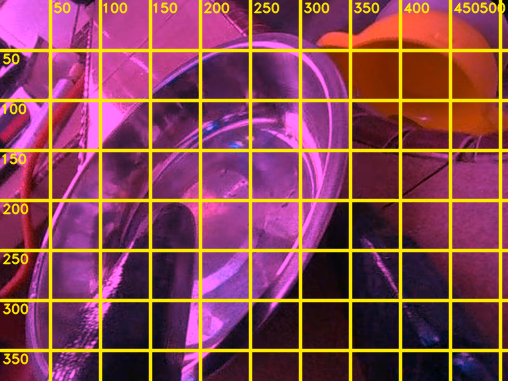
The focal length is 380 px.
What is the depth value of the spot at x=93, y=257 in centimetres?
18.3 cm
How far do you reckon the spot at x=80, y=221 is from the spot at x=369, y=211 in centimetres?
15.0 cm
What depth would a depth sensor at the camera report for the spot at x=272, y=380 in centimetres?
9.5 cm
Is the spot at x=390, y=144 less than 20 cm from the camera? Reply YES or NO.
YES
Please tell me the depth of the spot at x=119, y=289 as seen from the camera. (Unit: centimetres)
6.4 cm
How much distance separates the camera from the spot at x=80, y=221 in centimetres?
18.6 cm
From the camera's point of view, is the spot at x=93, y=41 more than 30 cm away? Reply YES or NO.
YES
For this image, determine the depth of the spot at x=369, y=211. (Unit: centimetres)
9.1 cm
